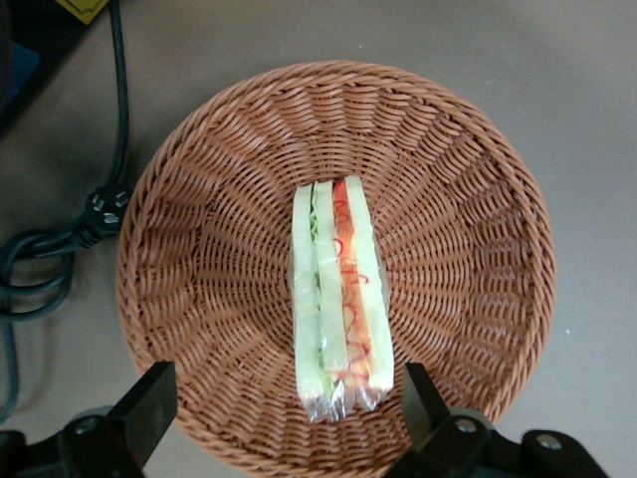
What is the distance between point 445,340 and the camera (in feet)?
0.989

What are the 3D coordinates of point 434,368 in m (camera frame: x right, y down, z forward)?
(0.090, 0.099, 0.305)

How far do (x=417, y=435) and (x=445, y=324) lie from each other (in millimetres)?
187

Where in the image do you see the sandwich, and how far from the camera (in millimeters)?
(336,299), 212 millimeters

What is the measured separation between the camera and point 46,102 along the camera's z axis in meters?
0.293

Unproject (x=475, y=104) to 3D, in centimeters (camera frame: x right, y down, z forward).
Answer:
(12.1, -11.0, 30.1)

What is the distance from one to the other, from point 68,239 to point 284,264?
165 mm

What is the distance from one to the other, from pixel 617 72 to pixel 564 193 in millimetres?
101

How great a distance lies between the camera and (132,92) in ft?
0.964

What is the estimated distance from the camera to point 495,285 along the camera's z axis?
0.283m

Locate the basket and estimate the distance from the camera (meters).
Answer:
(199, 299), 0.298 meters

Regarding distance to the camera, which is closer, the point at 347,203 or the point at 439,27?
the point at 347,203

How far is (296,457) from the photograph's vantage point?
27.7cm

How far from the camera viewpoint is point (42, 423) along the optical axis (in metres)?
0.319

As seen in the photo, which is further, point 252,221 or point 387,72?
point 252,221

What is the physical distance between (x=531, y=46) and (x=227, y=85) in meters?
0.238

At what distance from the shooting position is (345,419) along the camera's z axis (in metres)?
0.304

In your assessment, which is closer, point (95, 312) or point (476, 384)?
point (476, 384)

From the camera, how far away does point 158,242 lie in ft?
0.871
